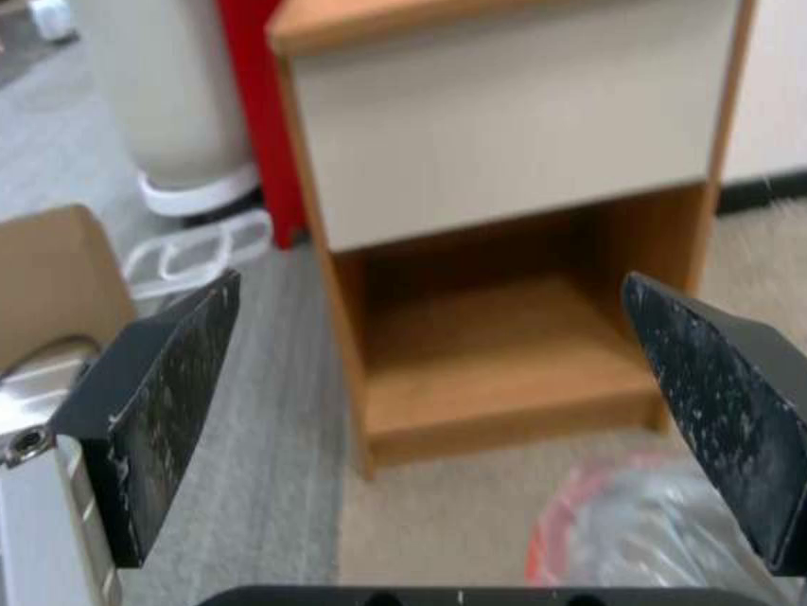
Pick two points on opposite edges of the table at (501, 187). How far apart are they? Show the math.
Actual size ≈ 38.3 cm
Edge pixels: (309, 220), (725, 149)
Size in pixels = √((725 - 309)² + (220 - 149)²) = 422 px
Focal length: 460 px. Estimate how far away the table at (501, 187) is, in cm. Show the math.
Depth = focal length × actual size / size in pixels = 460 × 38.3 / 422 = 41.7 cm
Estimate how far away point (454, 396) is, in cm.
59.0
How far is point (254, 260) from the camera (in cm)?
101.1
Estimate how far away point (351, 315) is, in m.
0.541
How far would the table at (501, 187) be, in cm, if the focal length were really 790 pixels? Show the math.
Depth = focal length × actual size / size in pixels = 790 × 38.3 / 422 = 71.7 cm
